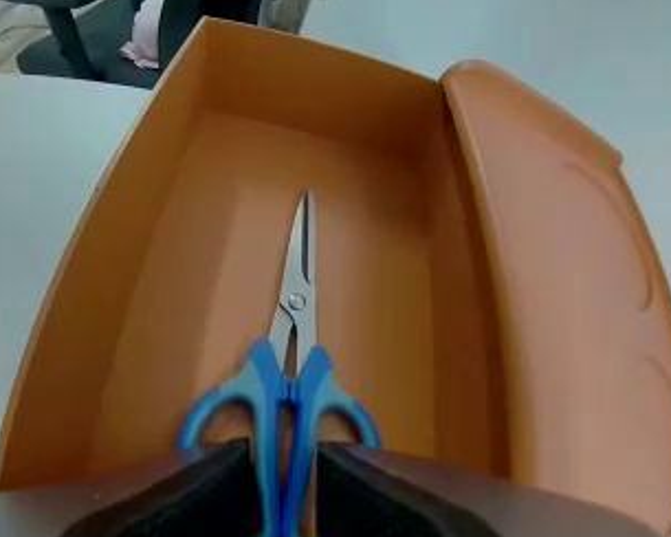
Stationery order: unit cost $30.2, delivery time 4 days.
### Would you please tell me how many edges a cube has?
Twelve edges.

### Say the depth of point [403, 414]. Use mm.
136 mm.

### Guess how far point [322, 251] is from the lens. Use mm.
156 mm.

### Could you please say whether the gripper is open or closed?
The gripper looks closed on the blue handles.

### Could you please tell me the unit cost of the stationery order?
The unit cost is $30.2.

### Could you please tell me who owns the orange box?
Can't tell from the photo.

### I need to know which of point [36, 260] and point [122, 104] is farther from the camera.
Point [122, 104].

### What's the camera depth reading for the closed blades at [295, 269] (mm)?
145 mm.

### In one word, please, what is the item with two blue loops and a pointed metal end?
Scissors

